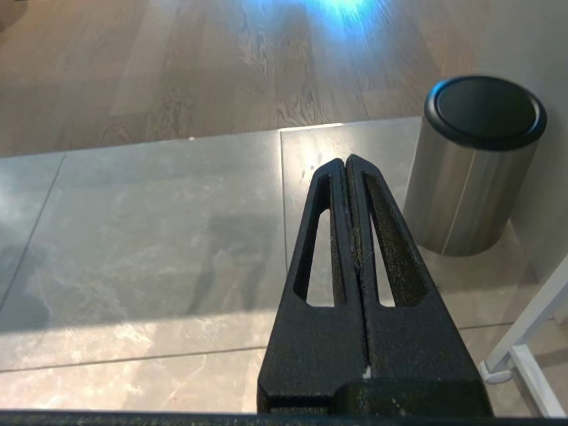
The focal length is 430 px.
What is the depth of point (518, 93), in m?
0.737
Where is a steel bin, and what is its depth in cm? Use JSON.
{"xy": [472, 167], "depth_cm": 70.3}
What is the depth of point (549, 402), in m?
0.556
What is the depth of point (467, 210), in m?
0.778
